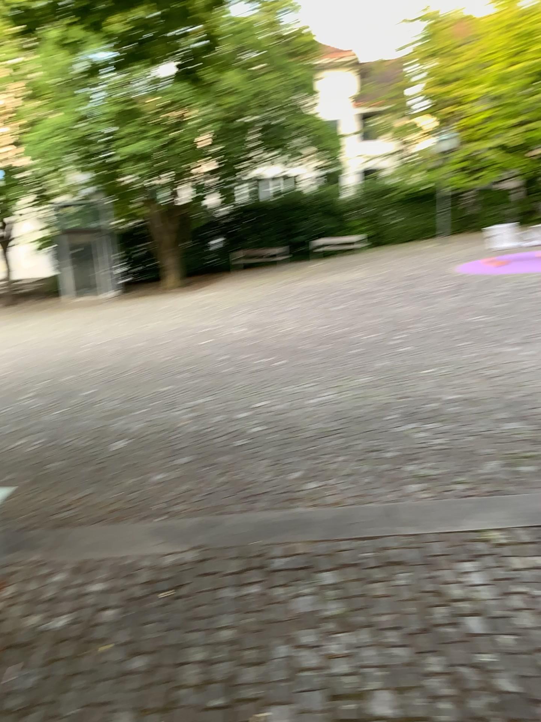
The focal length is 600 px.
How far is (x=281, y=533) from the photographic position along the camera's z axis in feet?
9.88

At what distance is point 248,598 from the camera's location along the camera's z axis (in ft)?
8.23

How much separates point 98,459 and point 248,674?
3.08m

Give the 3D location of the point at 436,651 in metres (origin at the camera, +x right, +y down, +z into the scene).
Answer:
(0.58, 1.02, 2.10)

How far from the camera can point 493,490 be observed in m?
3.39

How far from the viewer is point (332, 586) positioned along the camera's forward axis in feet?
8.30

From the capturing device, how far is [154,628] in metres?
2.37

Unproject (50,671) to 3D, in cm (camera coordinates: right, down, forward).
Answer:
(-81, 114, 219)

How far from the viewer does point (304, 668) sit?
2.08 meters

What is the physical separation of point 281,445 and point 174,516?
4.21ft

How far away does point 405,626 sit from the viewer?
7.37 feet

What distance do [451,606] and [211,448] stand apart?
2743 mm

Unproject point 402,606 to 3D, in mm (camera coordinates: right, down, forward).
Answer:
(516, 971, 2359)

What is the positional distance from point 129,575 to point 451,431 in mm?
2612

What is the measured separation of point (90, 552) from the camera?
3.04 metres

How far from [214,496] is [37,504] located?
123 centimetres

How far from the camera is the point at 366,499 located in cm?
354
